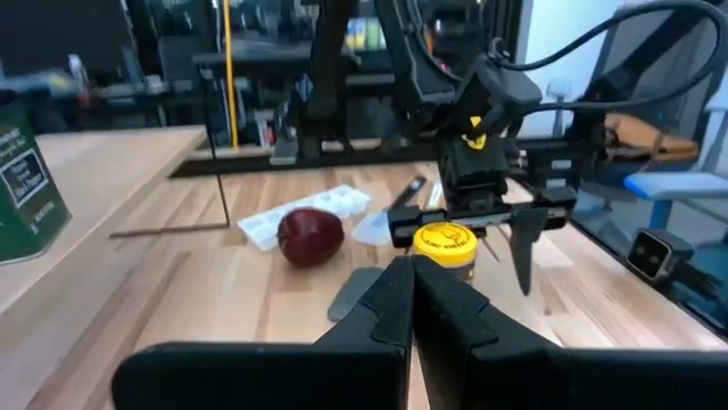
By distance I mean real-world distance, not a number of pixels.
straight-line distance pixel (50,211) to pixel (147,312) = 7.8 inches
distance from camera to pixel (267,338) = 14.1 inches
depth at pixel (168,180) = 28.8 inches
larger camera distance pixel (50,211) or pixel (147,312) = pixel (147,312)
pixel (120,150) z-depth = 16.4 inches
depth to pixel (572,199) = 13.7 inches
